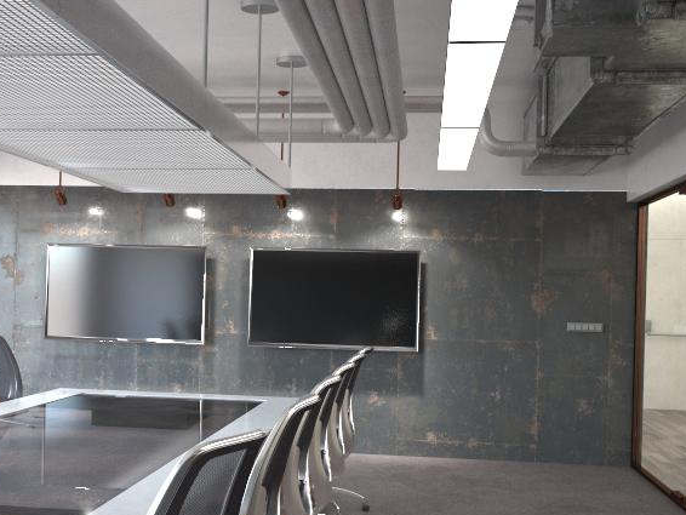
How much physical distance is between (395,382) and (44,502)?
6.75 m

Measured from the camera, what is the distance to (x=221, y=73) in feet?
29.7

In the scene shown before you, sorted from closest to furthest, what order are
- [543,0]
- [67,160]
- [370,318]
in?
1. [543,0]
2. [67,160]
3. [370,318]

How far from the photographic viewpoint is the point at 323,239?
1038 centimetres

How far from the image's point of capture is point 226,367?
1041 centimetres

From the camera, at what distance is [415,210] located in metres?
10.3

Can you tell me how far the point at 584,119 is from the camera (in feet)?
23.1

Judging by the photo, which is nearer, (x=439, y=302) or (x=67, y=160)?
(x=67, y=160)

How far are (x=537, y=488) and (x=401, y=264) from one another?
253cm

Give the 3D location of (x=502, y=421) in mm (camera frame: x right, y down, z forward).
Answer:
(1489, 1538, 10192)

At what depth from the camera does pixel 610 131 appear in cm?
755

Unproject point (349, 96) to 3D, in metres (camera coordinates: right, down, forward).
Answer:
(0.04, -1.04, 7.01)

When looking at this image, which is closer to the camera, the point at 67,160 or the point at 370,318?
the point at 67,160

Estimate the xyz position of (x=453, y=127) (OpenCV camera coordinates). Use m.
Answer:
(0.61, -0.71, 6.03)

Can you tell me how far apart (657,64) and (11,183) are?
281 inches

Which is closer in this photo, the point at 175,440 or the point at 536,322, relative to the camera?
the point at 175,440

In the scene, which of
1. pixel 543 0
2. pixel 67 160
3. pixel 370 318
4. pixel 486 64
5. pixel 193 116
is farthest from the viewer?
pixel 370 318

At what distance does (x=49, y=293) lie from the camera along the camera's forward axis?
34.3 feet

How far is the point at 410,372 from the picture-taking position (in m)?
10.3

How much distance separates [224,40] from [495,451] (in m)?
4.71

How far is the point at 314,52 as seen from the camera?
5802mm

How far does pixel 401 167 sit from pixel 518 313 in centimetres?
175

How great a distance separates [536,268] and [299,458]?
5.83 m
